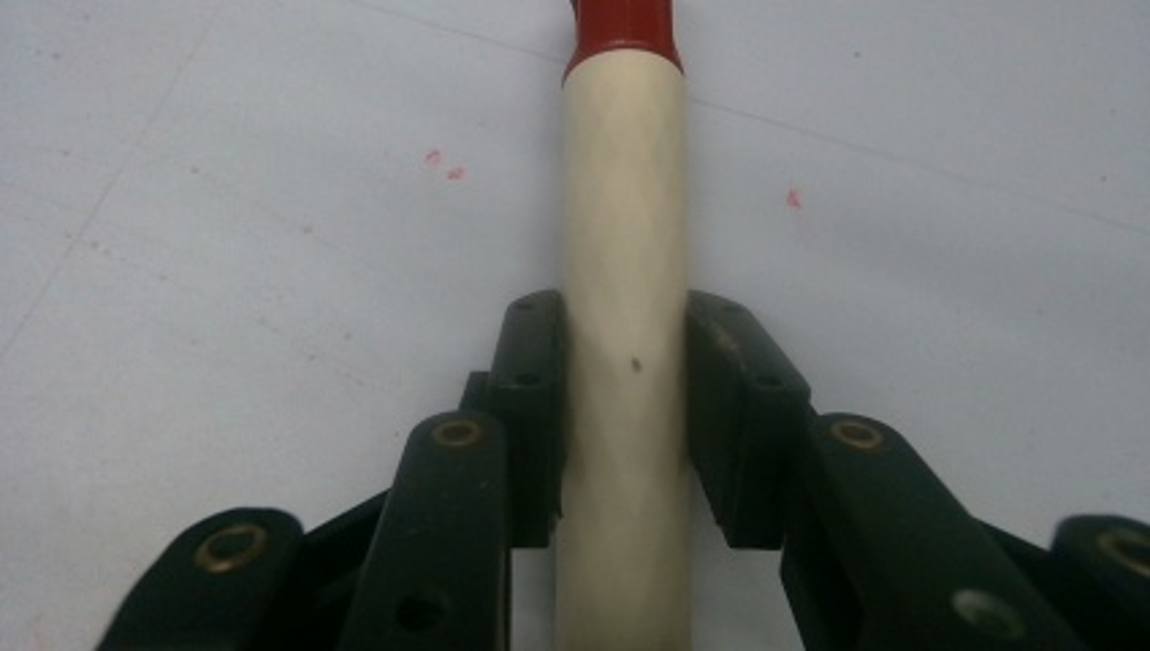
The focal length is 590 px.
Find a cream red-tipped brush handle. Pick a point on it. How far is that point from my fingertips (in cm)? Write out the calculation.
Where the fingertips would meet: pixel (620, 359), depth ≈ 11.2 cm
Cream red-tipped brush handle: pixel (625, 551), depth ≈ 8.0 cm
Ahead = object depth - fingertip depth = 8.0 - 11.2 = -3.2 cm
Right of the fingertips ≈ -0.2 cm
Down from the fingertips ≈ 2.4 cm
Straight-line distance = √(ahead² + right² + down²) = √((-3.2)² + (-0.2)² + 2.4²) = 4.0 cm
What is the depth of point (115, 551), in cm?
10.3
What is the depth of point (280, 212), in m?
0.12
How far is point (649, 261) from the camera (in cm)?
8.9
